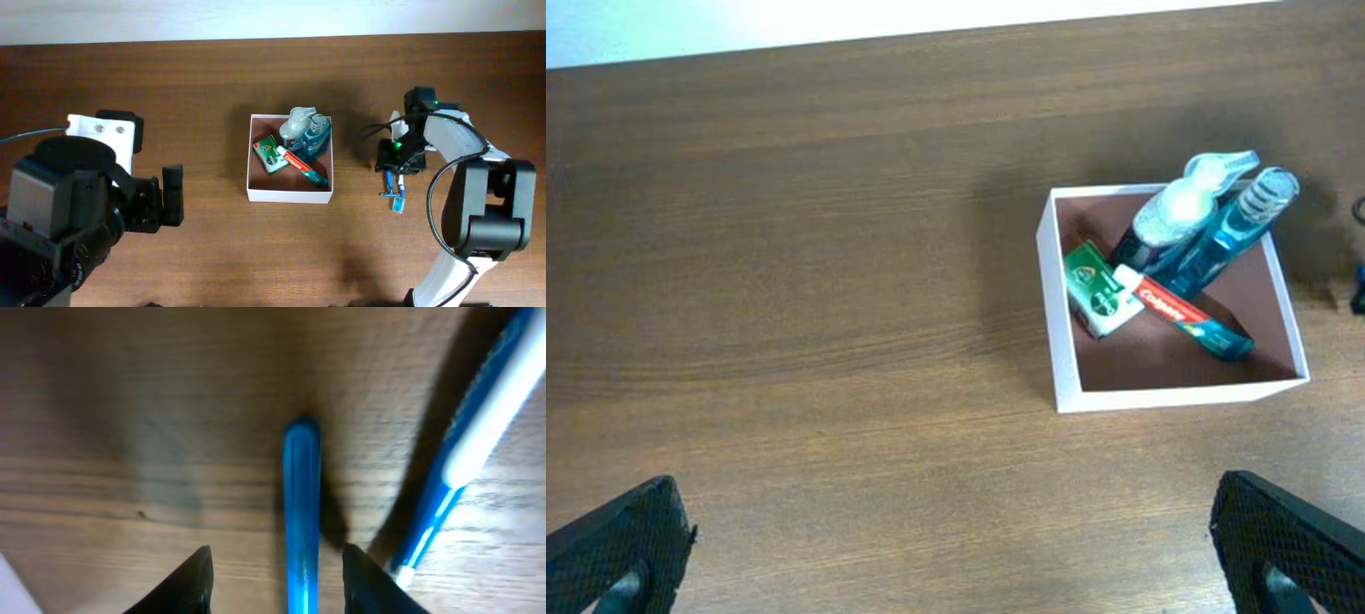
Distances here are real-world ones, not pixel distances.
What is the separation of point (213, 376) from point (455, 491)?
74 millimetres

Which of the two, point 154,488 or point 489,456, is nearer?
point 489,456

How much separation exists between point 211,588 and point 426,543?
0.231ft

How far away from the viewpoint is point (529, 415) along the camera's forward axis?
2.81 inches

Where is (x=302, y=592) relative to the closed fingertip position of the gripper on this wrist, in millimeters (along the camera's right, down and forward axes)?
(12, 13, 6)

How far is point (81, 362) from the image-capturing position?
8.6cm

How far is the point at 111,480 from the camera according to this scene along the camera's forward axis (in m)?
0.106

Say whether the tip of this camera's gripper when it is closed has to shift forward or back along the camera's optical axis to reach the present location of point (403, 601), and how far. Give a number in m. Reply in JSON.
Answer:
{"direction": "back", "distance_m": 0.035}

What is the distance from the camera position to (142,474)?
0.102 m

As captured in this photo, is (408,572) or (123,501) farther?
(123,501)

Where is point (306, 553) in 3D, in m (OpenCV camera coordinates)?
(0.012, 0.032, 0.094)

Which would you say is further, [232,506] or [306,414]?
[232,506]

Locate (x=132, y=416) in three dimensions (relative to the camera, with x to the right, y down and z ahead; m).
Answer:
(-0.046, -0.015, 0.091)

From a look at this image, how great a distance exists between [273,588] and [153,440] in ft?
0.258

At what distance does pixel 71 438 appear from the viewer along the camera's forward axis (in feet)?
0.328

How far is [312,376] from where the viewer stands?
7.6 centimetres

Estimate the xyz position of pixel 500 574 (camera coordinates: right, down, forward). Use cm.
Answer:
(8.1, 4.0, 9.6)

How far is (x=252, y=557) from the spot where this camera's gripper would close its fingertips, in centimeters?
2.0

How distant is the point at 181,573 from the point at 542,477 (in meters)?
0.104

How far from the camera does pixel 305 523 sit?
0.294 feet

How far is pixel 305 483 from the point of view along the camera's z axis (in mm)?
84

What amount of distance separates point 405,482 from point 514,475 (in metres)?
0.029

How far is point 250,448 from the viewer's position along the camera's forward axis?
0.294ft

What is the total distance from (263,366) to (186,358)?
0.074ft

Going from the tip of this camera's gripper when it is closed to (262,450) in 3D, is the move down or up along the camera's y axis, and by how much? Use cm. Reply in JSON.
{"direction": "up", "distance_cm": 3.8}
